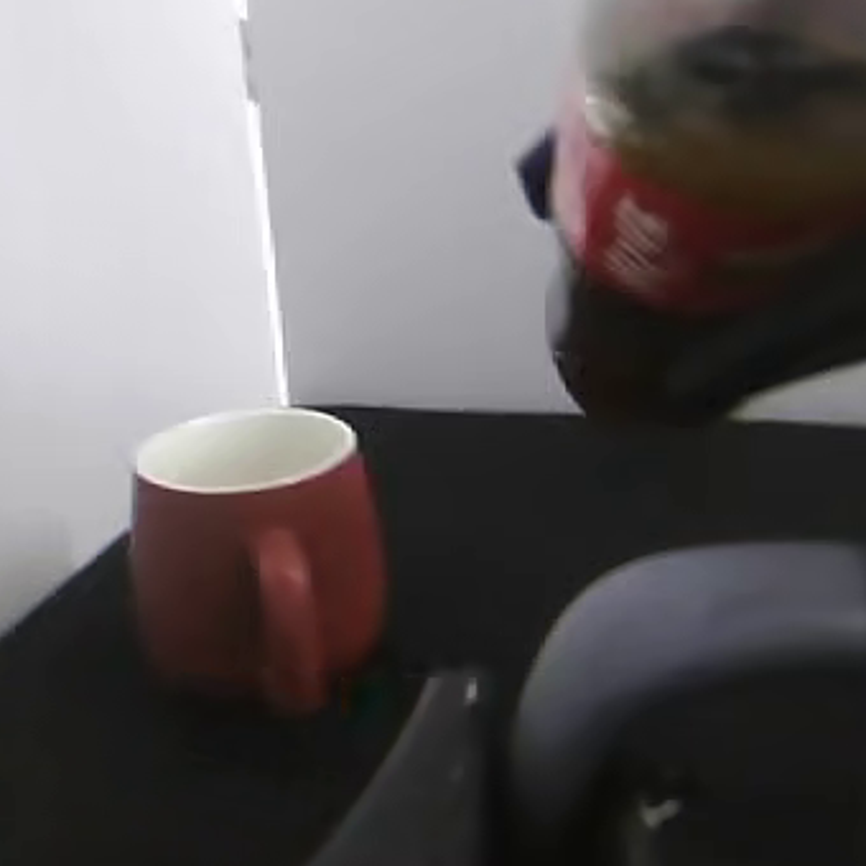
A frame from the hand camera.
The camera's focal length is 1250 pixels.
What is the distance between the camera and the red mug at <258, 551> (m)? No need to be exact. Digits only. 0.42
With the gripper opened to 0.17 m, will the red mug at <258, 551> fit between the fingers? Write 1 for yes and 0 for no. 1
